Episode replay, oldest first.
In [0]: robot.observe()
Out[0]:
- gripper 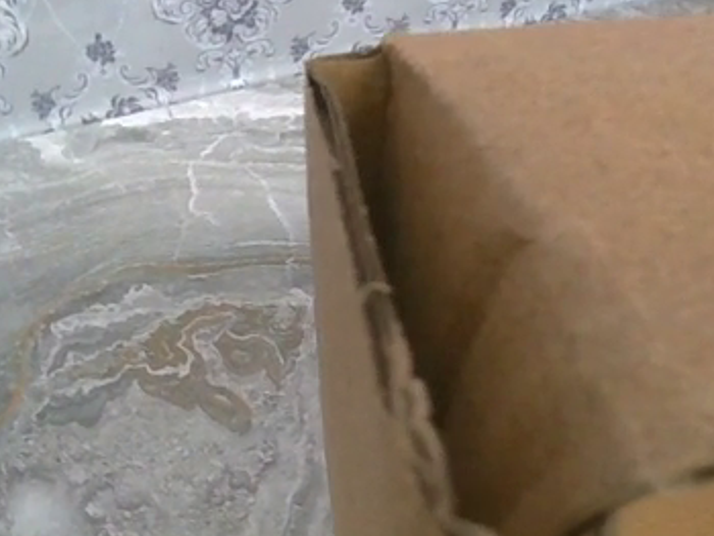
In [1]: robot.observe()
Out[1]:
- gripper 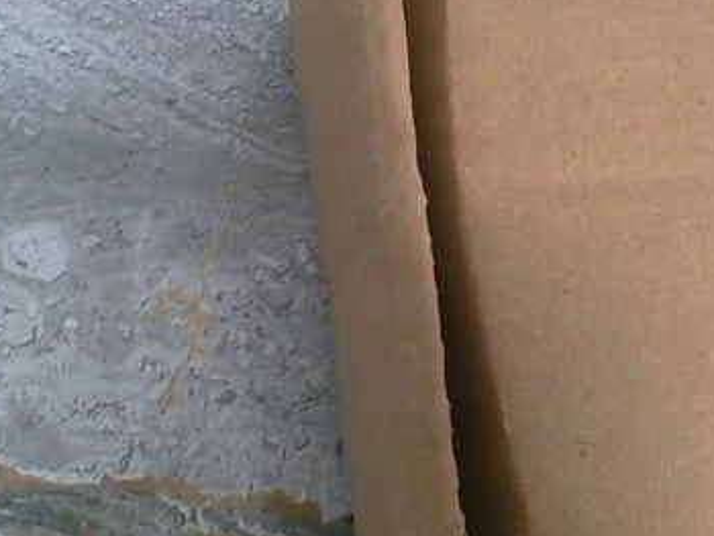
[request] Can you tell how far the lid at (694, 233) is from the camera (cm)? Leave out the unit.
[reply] 11.4
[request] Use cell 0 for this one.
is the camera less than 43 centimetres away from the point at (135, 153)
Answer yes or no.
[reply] yes
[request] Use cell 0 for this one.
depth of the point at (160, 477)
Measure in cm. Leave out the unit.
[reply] 21.4
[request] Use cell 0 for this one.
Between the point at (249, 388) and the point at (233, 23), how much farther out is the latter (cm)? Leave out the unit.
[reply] 11.8
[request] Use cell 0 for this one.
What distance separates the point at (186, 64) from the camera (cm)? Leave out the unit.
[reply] 35.8
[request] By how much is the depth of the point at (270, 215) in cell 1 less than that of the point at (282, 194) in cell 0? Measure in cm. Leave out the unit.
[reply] 15.3
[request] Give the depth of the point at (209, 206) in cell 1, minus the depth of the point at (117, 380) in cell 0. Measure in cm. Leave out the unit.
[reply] -9.4
